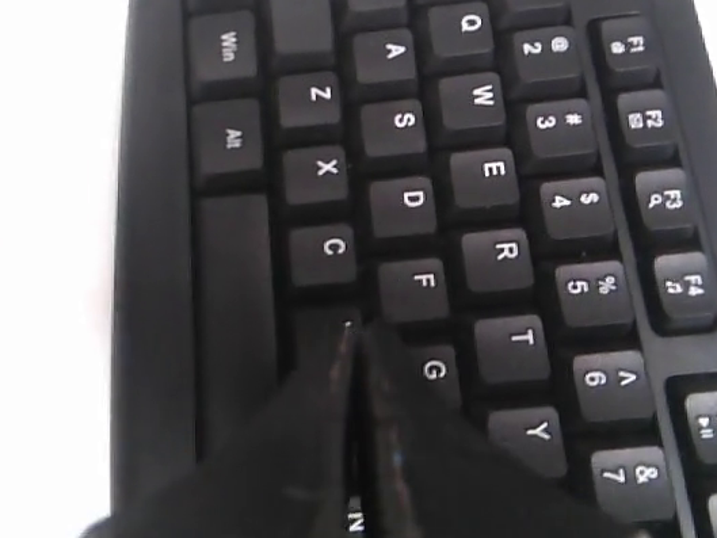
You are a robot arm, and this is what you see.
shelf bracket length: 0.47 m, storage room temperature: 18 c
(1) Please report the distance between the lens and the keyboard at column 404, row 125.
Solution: It's roughly 15.4 cm from the lens.
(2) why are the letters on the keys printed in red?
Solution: they're not red, they're white
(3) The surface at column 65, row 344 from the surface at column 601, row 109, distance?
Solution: About 14.0 cm.
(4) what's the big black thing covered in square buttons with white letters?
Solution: it's a computer keyboard.
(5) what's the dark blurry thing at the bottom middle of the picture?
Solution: it looks like the tips of the gripper's dark fingers.
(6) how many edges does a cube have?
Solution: 12 edges
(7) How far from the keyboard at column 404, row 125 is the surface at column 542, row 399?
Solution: The distance is about 6.8 cm.
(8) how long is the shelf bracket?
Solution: 0.47 m
